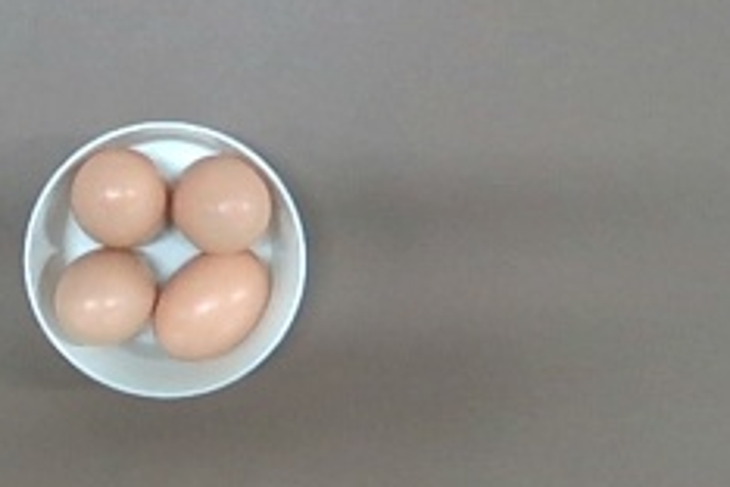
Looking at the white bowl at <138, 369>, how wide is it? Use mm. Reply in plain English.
The breadth of the white bowl at <138, 369> is about 120 mm.
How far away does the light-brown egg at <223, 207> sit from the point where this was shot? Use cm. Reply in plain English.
The light-brown egg at <223, 207> is at a depth of 50.3 cm.
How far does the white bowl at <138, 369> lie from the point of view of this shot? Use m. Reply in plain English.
The range from the camera to the white bowl at <138, 369> is 0.527 m.
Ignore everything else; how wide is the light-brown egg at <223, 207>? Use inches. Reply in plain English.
Side to side, the width of the light-brown egg at <223, 207> is about 1.6 in.
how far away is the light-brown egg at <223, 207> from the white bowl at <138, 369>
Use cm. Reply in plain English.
The distance from the white bowl at <138, 369> to the light-brown egg at <223, 207> is 8.4 cm.
